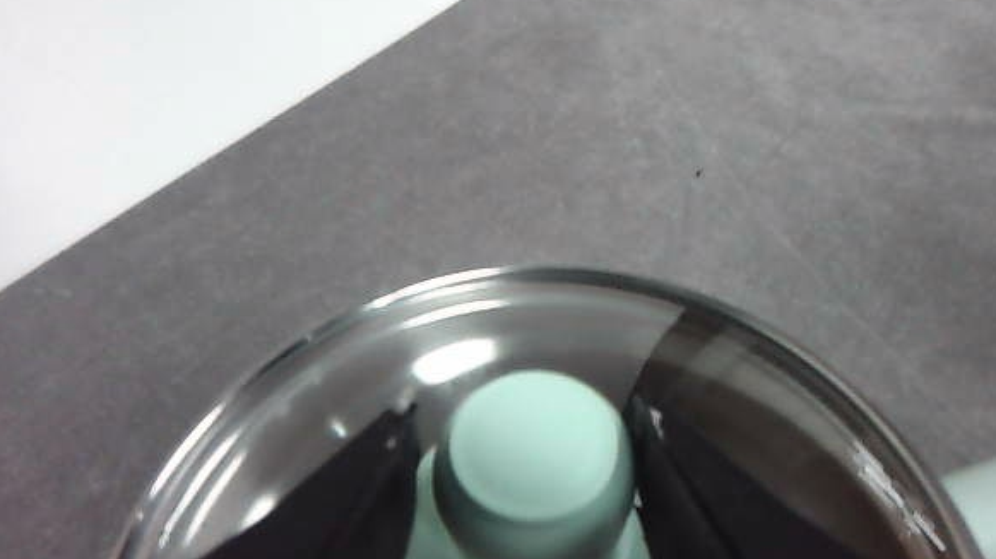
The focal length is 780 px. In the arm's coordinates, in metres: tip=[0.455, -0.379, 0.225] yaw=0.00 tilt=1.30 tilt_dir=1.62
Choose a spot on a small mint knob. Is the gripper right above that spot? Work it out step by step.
Small mint knob: pixel (531, 465)
Where the gripper would land: (532, 421)
Error right in the image: about 0.000 m
Error up in the image: about -0.010 m
Image right, in the arm's axes = (cos(yaw), sin(yaw)) = (cos(0.00), sin(0.00)) = (1.000, 0.000)
Image up, in the arm's axes = (-sin(yaw), cos(yaw)) = (0.000, 1.000)
Move = error right * image right + error up * image up = 0.000 * (1.000, 0.000) + (-0.010) * (0.000, 1.000) = (0.000, -0.010) m
Target = tip + move = (0.455, -0.379) + (0.000, -0.010) = (0.455, -0.389) m
Distance to move = sqrt(0.000^2 + (-0.010)^2) = 0.010 m
Lined up (within 0.02 m)? 0.010 < 0.02, so yes
